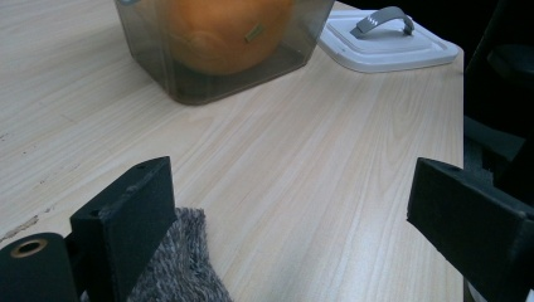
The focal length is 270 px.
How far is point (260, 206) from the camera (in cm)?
20.4
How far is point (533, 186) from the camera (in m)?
0.448
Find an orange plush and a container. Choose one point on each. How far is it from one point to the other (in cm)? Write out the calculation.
Orange plush: at (224, 33), depth ~ 22.9 cm
Container: at (212, 47), depth ~ 23.2 cm
Difference in the image plane ~ 1.5 cm
Depth difference = 23.2 - 22.9 = 0.3 cm
Total distance = sqrt(difference in the image plane**2 + depth difference**2) = sqrt(1.5**2 + 0.3**2) = 1.5 cm
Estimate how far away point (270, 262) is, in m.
0.177
